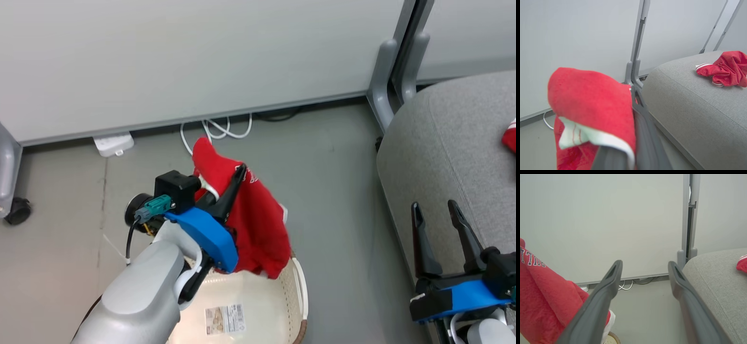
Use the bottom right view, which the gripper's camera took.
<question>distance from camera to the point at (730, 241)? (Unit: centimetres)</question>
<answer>62.6 centimetres</answer>
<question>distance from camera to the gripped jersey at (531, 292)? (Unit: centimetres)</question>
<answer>18.9 centimetres</answer>
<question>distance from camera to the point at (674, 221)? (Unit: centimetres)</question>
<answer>59.1 centimetres</answer>
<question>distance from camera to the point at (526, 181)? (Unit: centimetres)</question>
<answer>55.0 centimetres</answer>
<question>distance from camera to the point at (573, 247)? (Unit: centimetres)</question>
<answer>70.4 centimetres</answer>
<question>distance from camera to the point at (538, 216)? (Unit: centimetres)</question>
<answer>62.9 centimetres</answer>
